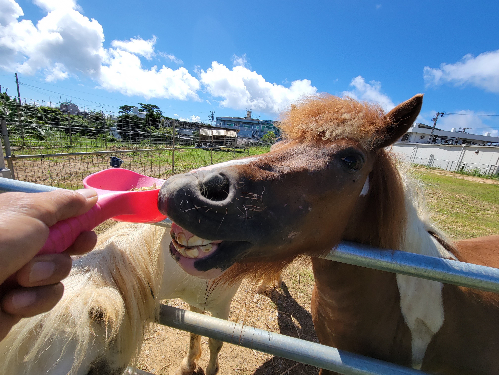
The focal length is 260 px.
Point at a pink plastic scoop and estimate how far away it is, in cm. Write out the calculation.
Position in the image: (108, 206)
Edges: (38, 253), (163, 180)
Size in pixels = sqrt((163 - 38)**2 + (253 - 180)**2) = 145 px
True size ~ 19.0 cm
Depth = focal length * true size / size in pixels = 260 * 19.0 / 145 = 34.1 cm
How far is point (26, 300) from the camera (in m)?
0.235
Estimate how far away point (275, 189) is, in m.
0.351
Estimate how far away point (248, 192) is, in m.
0.327
